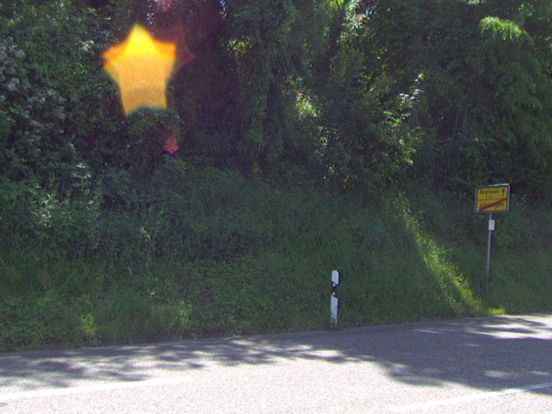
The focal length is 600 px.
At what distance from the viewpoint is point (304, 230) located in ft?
47.5

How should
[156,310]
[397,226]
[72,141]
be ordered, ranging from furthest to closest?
1. [397,226]
2. [72,141]
3. [156,310]

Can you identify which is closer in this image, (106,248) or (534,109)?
(106,248)

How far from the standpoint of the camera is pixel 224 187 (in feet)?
47.8

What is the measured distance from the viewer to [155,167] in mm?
15158

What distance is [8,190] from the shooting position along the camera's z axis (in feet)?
37.5

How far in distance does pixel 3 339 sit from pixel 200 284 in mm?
4275

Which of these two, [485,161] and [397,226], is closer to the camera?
[397,226]

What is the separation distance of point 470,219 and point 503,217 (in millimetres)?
1360

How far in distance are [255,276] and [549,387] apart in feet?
20.8

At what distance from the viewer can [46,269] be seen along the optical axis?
33.6 feet

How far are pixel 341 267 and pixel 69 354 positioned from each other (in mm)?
7004

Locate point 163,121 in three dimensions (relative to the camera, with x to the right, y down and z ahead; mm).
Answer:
(-2677, -1934, 14150)

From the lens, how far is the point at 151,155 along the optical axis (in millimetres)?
14728

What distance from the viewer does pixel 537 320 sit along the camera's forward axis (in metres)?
14.0

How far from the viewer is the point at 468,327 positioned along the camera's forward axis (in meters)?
12.5

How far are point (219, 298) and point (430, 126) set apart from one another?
488 inches

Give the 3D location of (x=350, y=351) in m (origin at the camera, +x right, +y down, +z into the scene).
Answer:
(1.11, 2.13, 9.48)

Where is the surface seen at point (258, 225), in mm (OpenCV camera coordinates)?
(-448, 414, 14082)

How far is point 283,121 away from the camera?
1671cm

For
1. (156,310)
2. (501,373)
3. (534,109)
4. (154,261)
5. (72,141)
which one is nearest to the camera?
(501,373)

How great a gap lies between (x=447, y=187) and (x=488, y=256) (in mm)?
3174

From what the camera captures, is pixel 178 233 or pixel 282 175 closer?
pixel 178 233
